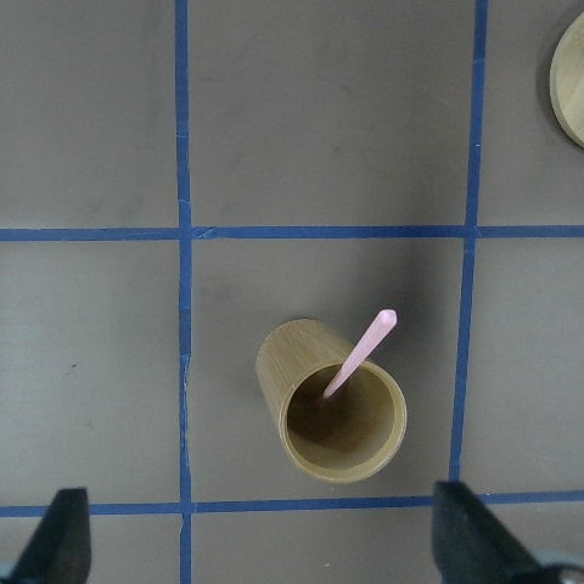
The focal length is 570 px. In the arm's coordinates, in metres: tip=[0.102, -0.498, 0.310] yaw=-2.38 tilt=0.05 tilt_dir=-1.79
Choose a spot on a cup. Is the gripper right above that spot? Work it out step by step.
Cup: pixel (338, 438)
Where the gripper would land: (215, 330)
Error right in the picture: about 0.084 m
Error up in the picture: about -0.069 m
Picture right, in the arm's axes = (cos(yaw), sin(yaw)) = (cos(-2.38), sin(-2.38)) = (-0.724, -0.690)
Picture up, in the arm's axes = (-sin(yaw), cos(yaw)) = (0.690, -0.724)
Move = error right * picture right + error up * picture up = 0.084 * (-0.724, -0.690) + (-0.069) * (0.690, -0.724) = (-0.108, -0.008) m
Target = tip + move = (0.102, -0.498) + (-0.108, -0.008) = (-0.006, -0.506) m
Distance to move = sqrt((-0.108)^2 + (-0.008)^2) = 0.108 m
Lined up (within 0.02 m)? 0.108 >= 0.02, so no
